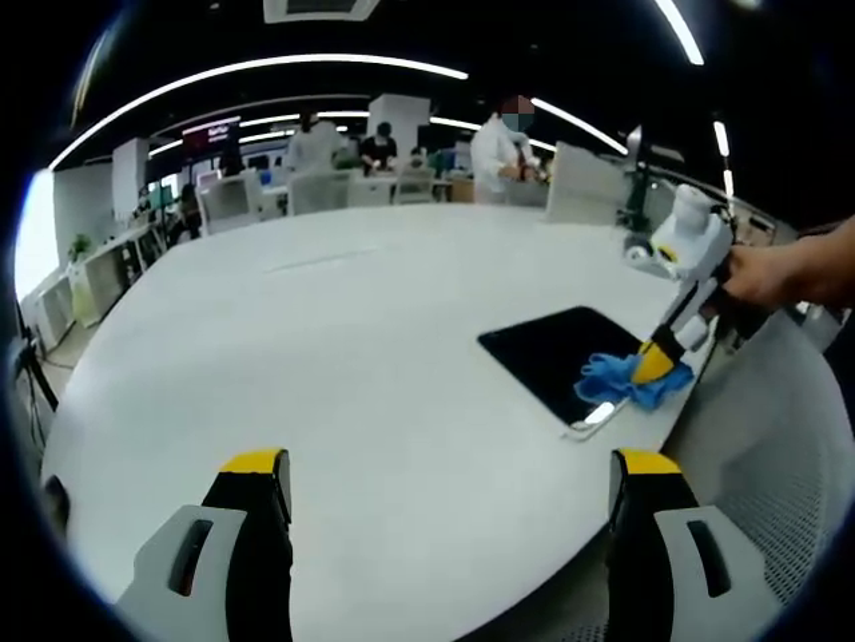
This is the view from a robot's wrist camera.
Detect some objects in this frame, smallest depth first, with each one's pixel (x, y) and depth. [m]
white office chair: [588, 189]; 1.127 m
white office chair: [229, 203]; 1.431 m
white office chair: [307, 191]; 1.590 m
white office chair: [413, 186]; 2.966 m

